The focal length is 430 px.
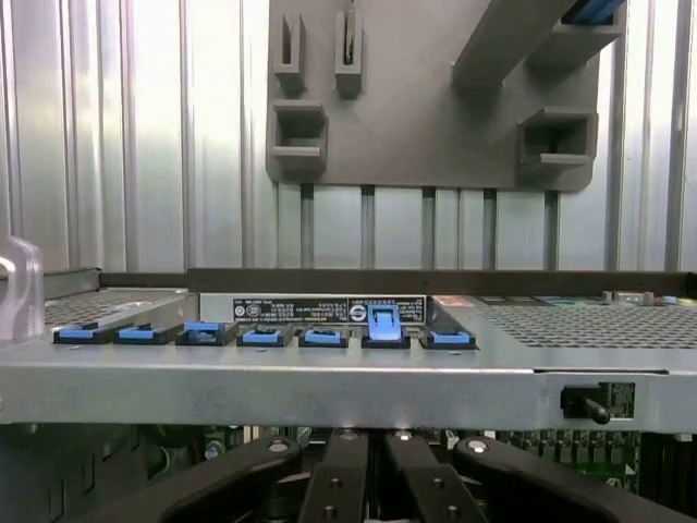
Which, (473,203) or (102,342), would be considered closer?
(102,342)

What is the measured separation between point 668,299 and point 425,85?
0.194m

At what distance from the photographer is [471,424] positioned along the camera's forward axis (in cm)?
11.5

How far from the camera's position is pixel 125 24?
27.9cm

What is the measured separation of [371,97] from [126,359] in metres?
0.218

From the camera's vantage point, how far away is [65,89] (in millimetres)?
280

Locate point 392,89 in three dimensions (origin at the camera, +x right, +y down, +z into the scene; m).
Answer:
(0.029, -0.113, 0.274)

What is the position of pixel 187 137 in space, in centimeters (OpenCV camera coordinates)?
(-10.6, -8.5, 28.2)

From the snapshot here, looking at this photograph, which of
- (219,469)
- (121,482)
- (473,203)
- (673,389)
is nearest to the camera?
(219,469)

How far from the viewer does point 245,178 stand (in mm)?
284

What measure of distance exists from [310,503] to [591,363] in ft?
0.293

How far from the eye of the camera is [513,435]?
0.872 feet

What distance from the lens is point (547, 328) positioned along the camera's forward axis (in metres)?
0.170

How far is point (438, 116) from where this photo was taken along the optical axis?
27.4 centimetres

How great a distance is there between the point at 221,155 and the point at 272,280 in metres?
0.091

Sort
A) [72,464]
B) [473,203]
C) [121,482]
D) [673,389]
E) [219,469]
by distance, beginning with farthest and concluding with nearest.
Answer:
[473,203], [121,482], [72,464], [673,389], [219,469]

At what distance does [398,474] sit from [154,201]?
0.254 metres

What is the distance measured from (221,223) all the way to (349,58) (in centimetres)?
13.2

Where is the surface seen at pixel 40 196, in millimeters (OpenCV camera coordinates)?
(-205, -47, 284)

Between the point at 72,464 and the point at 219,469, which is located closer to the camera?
the point at 219,469

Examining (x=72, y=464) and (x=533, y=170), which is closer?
(x=72, y=464)

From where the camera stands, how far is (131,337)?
0.140 m

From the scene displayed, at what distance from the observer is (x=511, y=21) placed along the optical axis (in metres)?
0.190
